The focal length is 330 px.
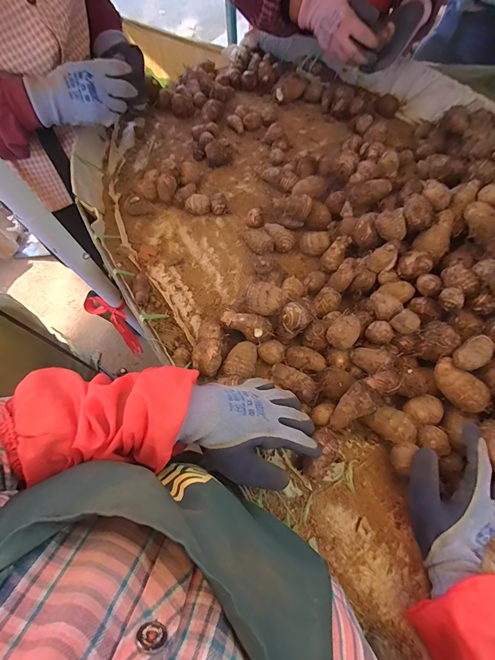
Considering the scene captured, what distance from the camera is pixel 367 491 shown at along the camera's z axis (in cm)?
39.9

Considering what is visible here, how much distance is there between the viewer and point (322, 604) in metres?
0.218

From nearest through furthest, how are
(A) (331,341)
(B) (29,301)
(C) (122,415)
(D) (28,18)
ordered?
(C) (122,415) → (A) (331,341) → (D) (28,18) → (B) (29,301)

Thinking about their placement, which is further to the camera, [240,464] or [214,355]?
[214,355]

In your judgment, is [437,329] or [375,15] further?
[375,15]

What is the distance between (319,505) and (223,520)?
0.199 m

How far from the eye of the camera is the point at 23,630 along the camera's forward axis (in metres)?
0.145

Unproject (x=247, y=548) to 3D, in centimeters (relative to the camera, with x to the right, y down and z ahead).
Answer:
(0.0, 15.1, 22.5)

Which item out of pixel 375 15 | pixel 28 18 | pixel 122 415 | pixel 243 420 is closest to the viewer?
pixel 122 415

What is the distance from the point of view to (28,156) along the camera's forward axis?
1.896ft

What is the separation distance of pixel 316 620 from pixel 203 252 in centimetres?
49.7

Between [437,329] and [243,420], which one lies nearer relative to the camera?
[243,420]

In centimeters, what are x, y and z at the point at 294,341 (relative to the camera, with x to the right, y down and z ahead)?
(6.9, 1.7, 48.0)

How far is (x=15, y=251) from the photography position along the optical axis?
1522 mm

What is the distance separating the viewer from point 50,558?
0.176 metres

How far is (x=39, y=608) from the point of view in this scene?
0.503 ft

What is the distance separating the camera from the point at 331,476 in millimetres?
408

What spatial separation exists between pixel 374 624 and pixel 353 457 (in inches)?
6.54

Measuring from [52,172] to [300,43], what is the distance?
0.674m

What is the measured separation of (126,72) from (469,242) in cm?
58.5

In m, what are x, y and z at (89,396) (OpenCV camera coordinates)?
(-0.135, 0.057, 0.278)

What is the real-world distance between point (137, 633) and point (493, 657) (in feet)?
0.994

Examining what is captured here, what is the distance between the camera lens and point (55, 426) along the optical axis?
273 millimetres
